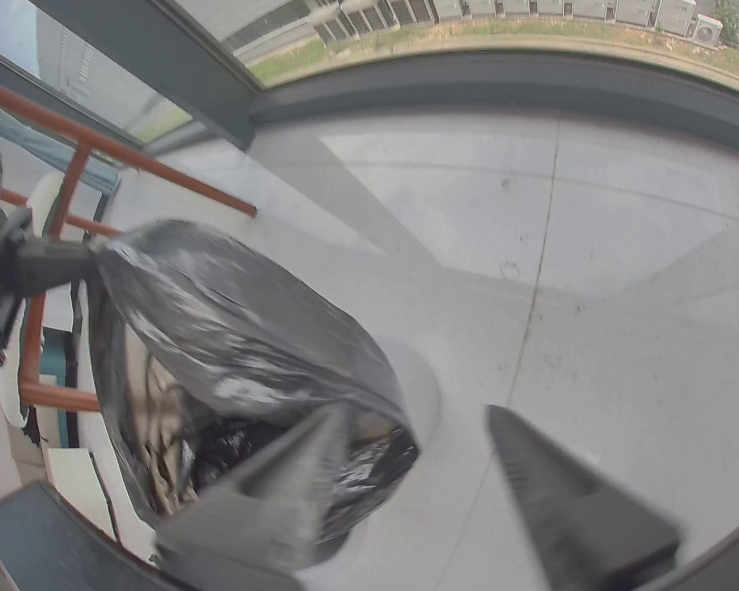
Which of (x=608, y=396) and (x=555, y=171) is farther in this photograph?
(x=555, y=171)

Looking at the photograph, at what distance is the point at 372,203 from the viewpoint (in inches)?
17.85

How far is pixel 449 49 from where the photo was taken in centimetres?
35.3

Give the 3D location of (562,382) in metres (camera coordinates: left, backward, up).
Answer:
(-0.230, -0.277, -0.112)

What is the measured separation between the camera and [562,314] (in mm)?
289

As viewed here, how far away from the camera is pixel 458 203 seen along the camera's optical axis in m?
0.378

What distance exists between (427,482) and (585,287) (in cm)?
33.6

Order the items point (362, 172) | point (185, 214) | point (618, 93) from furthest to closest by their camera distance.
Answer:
1. point (185, 214)
2. point (362, 172)
3. point (618, 93)

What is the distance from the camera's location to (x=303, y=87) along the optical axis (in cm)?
54.1

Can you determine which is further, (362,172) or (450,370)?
(362,172)

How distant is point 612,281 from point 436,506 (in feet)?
1.262

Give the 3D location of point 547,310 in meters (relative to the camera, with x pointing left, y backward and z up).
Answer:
(-0.220, -0.299, -0.022)

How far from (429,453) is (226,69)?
0.935 m

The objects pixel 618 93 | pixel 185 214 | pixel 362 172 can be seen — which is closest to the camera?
pixel 618 93

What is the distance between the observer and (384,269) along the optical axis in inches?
16.63

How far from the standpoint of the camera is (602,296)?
265 mm

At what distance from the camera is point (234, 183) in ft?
2.272

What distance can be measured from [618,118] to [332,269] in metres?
0.537

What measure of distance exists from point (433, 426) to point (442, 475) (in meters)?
0.071

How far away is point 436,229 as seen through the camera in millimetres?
390

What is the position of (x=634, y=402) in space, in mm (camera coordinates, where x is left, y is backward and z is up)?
(-311, -227, -141)

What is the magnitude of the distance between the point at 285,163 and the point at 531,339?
2.012ft

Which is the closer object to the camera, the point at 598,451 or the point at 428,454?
the point at 598,451
